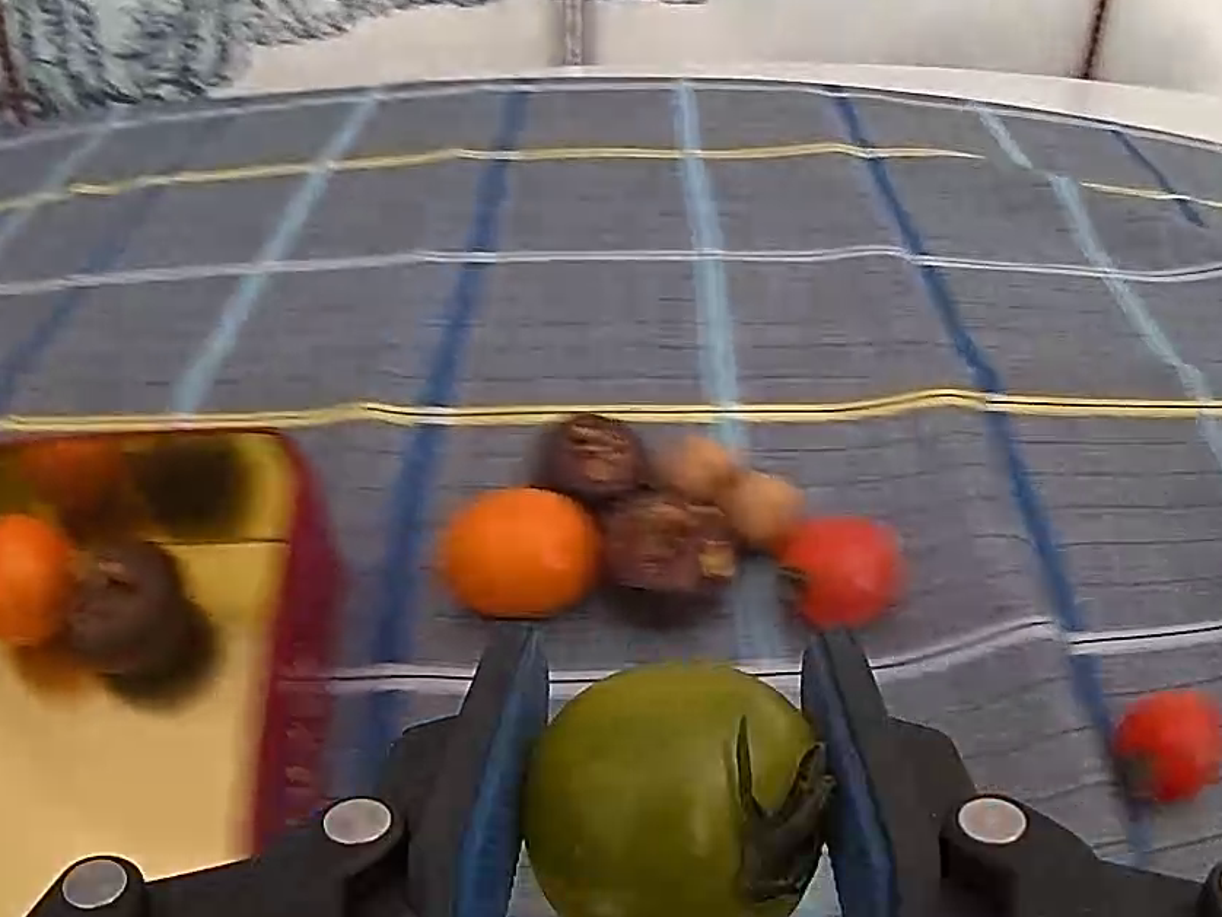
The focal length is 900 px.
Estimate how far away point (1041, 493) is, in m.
0.297
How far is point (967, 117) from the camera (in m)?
0.566
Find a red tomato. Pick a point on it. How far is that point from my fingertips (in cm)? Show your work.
Where the fingertips would meet: at (675, 656), depth ≈ 13.1 cm
Red tomato: at (840, 566), depth ≈ 23.8 cm
Forward = object depth - fingertip depth = 23.8 - 13.1 = 10.7 cm
Right of the fingertips ≈ 4.4 cm
Down from the fingertips ≈ 0.4 cm
Distance = √(forward² + right² + down²) = √(10.7² + 4.4² + 0.4²) = 11.6 cm
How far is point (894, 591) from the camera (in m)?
0.245
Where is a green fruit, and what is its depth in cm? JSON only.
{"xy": [678, 790], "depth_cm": 8.6}
